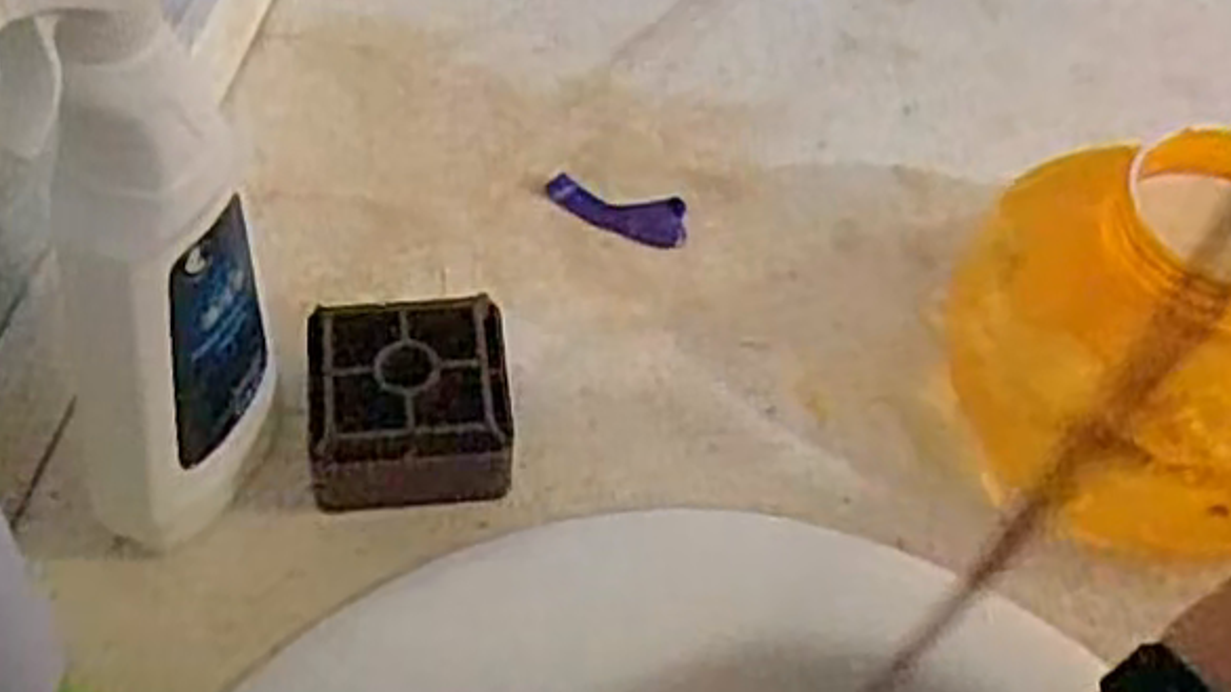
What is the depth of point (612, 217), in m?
0.662
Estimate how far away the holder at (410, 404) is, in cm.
56.1
